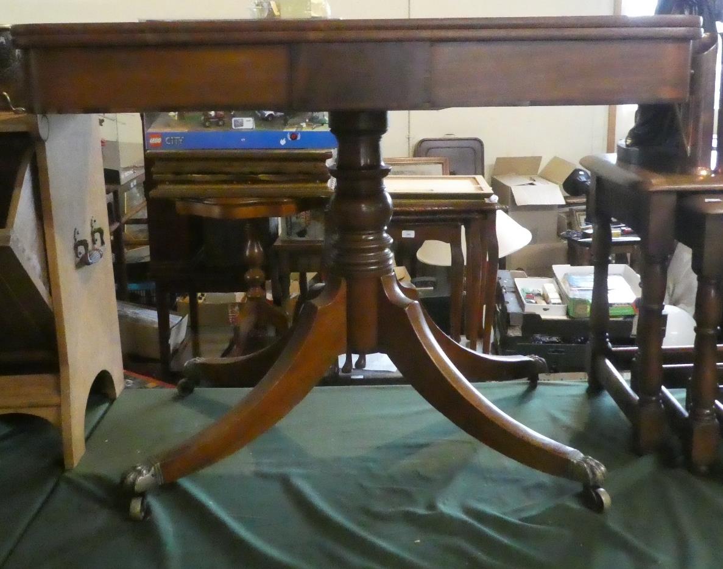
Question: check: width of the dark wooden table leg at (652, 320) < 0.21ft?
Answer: Yes.

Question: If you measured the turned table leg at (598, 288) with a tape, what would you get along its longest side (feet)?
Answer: 1.2ft.

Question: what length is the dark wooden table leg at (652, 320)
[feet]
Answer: 1.3ft.

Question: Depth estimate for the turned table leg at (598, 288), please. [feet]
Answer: 6.3ft.

